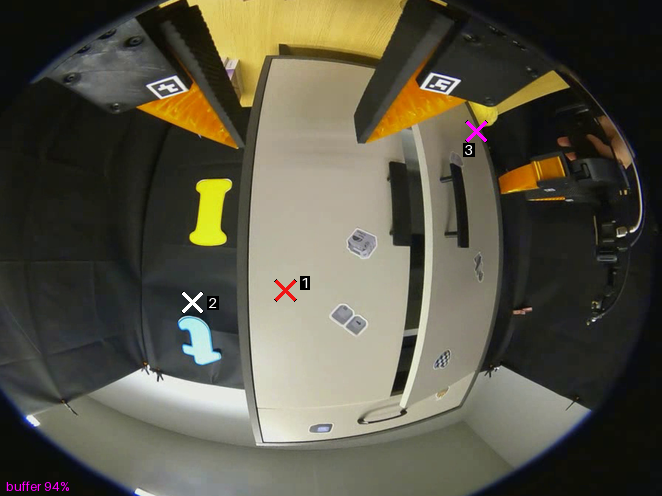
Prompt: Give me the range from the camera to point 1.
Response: 0.322 m.

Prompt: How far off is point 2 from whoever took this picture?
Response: 0.865 m.

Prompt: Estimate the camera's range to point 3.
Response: 0.385 m.

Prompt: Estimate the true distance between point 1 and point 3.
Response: 0.529 m.

